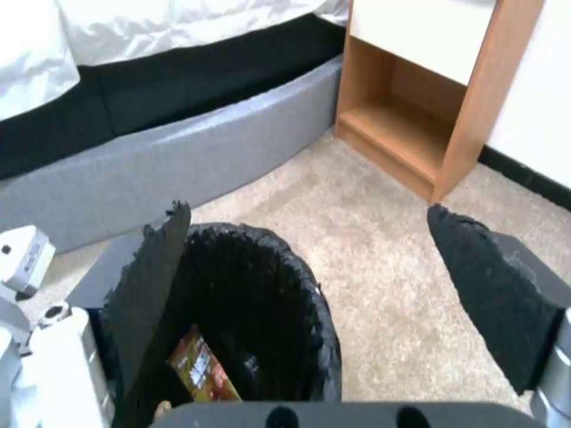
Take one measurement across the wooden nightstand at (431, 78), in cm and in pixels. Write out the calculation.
Physical span ~ 50.0 cm
Edges: (346, 44), (501, 106)
Apparent span = sqrt((501 - 346)**2 + (106 - 44)**2) = 167 px
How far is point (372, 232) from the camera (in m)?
0.79
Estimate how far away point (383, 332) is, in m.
0.61
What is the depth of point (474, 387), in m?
0.55
